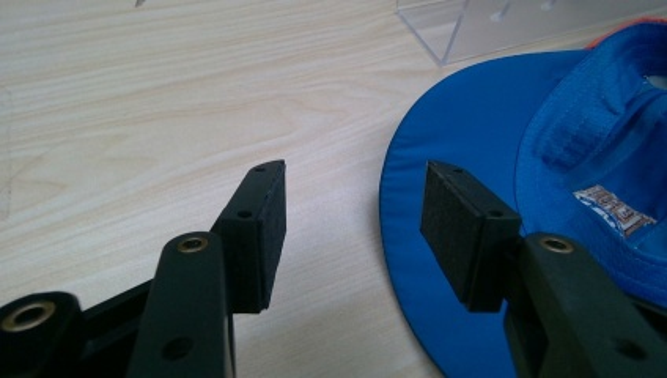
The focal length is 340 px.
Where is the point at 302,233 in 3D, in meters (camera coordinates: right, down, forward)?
(-0.014, 0.020, 0.157)

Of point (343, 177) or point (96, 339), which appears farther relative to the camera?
point (343, 177)

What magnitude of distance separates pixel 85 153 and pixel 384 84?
16.9 cm

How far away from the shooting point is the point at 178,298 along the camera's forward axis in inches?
2.29

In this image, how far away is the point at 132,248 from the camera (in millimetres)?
149

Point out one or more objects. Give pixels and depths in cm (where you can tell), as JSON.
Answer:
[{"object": "clear stand", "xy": [472, 24]}, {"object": "blue cap", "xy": [486, 142], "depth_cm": 16.4}]

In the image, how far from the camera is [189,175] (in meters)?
0.170

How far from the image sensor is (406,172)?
15.6 cm

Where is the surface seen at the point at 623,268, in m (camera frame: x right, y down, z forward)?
(0.122, 0.033, 0.142)

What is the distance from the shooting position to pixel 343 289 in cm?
14.6

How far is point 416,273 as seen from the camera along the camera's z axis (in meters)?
0.147

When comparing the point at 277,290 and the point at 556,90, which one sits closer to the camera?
the point at 277,290

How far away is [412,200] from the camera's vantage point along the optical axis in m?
0.156

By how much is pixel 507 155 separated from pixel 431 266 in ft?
0.222

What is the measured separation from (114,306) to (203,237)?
0.021 m

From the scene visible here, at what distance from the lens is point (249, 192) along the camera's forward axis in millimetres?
87

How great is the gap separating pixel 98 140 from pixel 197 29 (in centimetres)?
10.2
